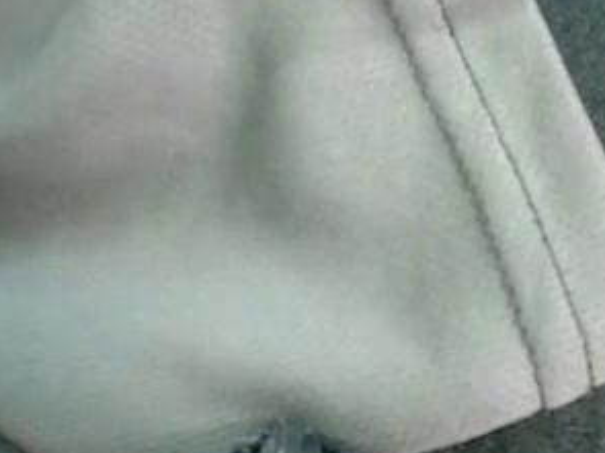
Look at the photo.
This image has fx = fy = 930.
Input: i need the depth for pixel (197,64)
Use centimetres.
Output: about 14.7 centimetres
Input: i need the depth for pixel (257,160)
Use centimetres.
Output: about 14.4 centimetres
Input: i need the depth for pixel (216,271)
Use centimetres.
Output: about 14.2 centimetres
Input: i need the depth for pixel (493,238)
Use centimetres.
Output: about 13.4 centimetres
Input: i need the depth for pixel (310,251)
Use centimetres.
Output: about 14.0 centimetres
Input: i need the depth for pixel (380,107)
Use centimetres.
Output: about 14.1 centimetres
